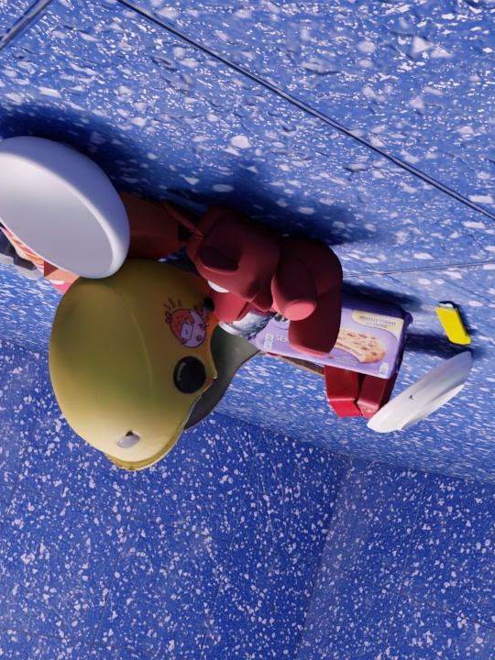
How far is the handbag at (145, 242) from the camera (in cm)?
99.5
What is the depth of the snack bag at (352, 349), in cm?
108.7
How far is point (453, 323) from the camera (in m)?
1.056
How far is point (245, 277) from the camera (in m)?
0.825
